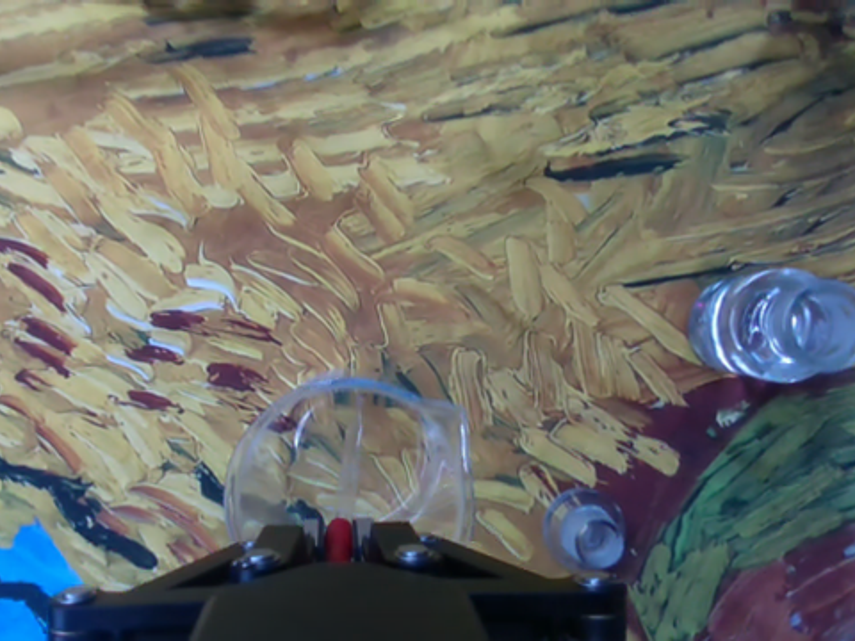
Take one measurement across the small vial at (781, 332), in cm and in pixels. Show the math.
Actual size: about 4.5 cm
Edges: (781, 269), (781, 381)
Apparent size = 381 - 269 = 112 px
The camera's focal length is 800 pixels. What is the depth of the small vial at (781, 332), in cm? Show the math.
Distance from the camera = focal length * actual size / apparent size = 800 * 4.5 / 112 = 32.1 cm
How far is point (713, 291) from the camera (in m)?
0.364
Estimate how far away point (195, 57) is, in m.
0.381
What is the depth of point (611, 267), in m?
0.380
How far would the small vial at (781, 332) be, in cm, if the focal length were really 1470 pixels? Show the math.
Distance from the camera = focal length * actual size / apparent size = 1470 * 4.5 / 112 = 59.1 cm
